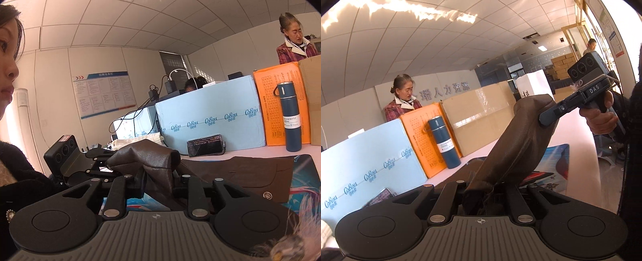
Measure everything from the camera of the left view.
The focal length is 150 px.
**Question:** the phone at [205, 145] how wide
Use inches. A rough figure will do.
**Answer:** 3 inches

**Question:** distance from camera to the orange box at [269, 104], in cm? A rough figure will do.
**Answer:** 43 centimeters

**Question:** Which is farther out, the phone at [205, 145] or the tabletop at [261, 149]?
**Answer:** the phone

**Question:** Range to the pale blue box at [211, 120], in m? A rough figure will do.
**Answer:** 0.59 meters

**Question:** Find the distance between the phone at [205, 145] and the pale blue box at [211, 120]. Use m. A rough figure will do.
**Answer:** 0.11 meters

